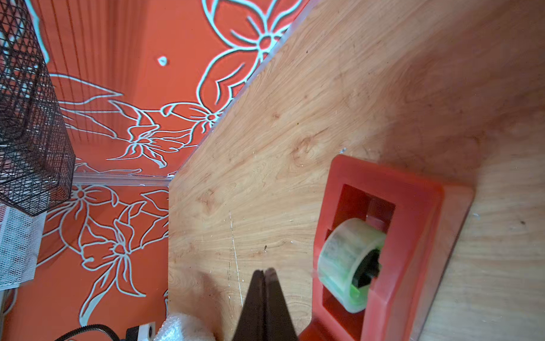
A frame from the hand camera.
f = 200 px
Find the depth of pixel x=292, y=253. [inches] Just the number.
9.7
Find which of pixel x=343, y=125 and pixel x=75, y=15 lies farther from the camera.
pixel x=75, y=15
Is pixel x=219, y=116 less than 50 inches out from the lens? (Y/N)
Y
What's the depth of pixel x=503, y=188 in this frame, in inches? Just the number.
4.6
